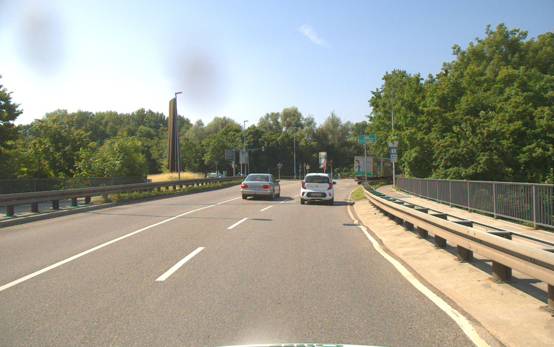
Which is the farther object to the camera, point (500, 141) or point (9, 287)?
point (500, 141)

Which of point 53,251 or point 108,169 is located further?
point 108,169

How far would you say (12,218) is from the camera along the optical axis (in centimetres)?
1356

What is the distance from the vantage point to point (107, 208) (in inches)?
724

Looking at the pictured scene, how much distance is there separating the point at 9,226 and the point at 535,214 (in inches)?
520

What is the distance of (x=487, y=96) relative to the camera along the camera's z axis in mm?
36039

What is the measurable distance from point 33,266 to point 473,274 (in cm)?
661

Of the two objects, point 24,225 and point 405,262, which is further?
point 24,225

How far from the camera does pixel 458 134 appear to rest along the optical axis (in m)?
34.5

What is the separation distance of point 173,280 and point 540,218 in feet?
27.4

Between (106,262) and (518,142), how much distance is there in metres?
31.1

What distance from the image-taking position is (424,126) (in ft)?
120

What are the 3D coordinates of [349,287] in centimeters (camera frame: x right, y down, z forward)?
(92, 150, 628)

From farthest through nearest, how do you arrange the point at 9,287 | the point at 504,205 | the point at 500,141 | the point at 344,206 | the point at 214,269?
the point at 500,141, the point at 344,206, the point at 504,205, the point at 214,269, the point at 9,287

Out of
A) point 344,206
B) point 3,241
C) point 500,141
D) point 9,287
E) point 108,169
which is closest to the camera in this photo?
point 9,287

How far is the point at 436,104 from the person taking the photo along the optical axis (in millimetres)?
38244

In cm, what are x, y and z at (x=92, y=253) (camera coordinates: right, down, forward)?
(-342, 143, 844)

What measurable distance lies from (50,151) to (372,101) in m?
39.7

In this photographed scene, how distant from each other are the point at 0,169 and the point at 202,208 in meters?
8.49

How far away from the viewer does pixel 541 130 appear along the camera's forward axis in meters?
31.3

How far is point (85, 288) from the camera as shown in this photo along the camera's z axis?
608 centimetres

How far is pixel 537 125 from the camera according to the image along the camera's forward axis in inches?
1235

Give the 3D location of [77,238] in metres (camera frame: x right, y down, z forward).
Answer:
(-4.53, 1.44, 10.36)
